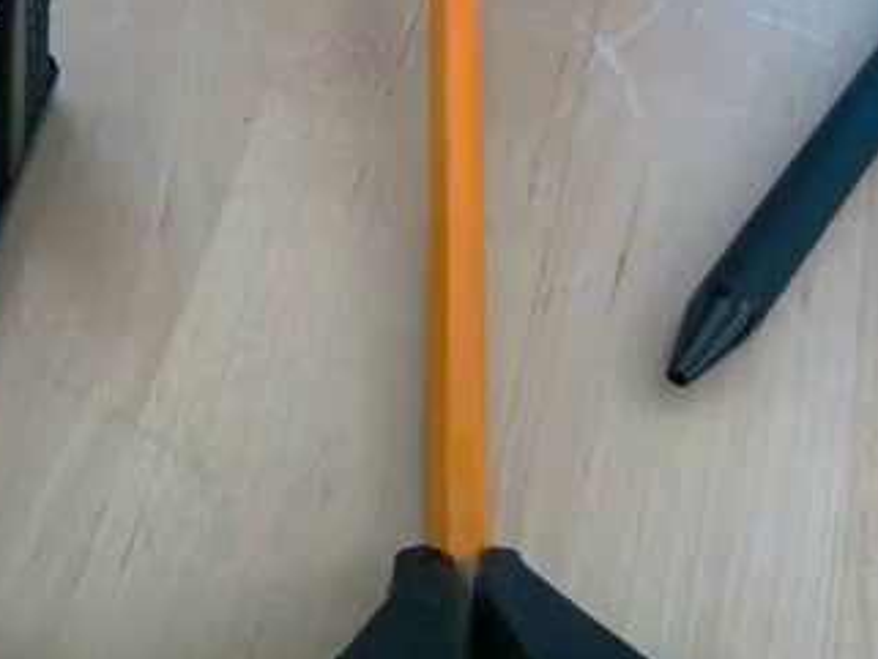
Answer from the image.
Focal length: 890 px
<question>To push the black pen @ 750,293 off the nearer of the photo's left and right edges, which side of it do I poke, right or left? Return JSON.</question>
<answer>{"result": "left"}</answer>
<question>Is it untrue that the orange pencil @ 458,520 is not left of the black pen @ 750,293? Return JSON.</question>
<answer>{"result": "yes"}</answer>
